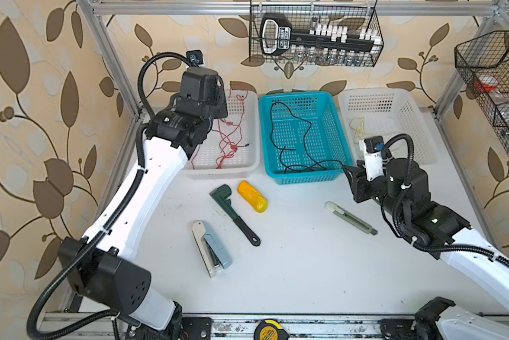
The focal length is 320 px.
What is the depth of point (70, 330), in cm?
43.6
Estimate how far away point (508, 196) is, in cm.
91.9
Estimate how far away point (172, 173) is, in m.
0.509
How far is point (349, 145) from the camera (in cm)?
99.5
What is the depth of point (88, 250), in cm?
40.6
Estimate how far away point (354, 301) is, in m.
0.811
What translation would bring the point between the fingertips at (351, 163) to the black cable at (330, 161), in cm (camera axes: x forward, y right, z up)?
28.4, 0.5, -1.0
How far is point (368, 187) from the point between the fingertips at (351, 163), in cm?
11.5
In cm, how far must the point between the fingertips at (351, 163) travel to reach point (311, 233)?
26.3
